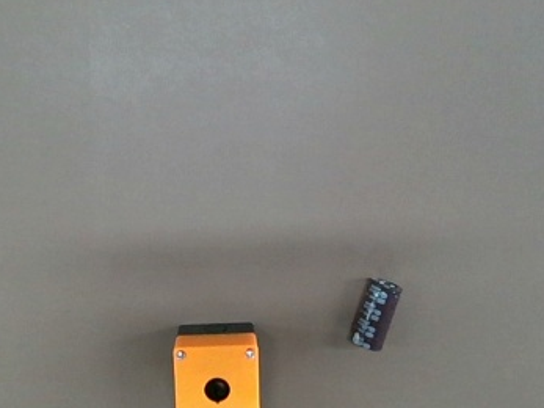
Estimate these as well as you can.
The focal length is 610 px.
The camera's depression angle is 82 degrees.
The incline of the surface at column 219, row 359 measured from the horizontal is 7 degrees.
